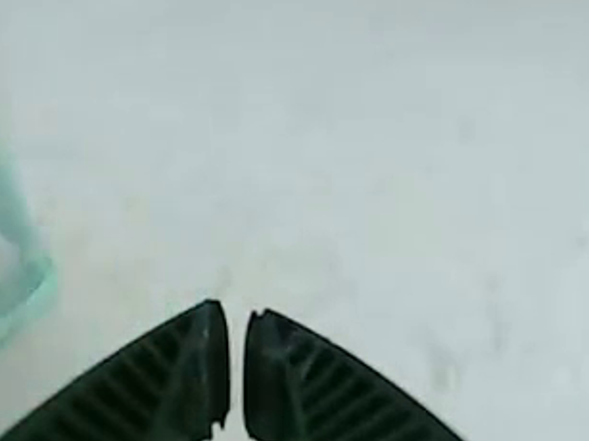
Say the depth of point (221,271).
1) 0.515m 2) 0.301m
2)
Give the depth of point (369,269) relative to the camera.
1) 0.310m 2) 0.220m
1)
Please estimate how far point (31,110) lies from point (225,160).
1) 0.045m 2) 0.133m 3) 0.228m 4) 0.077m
4)
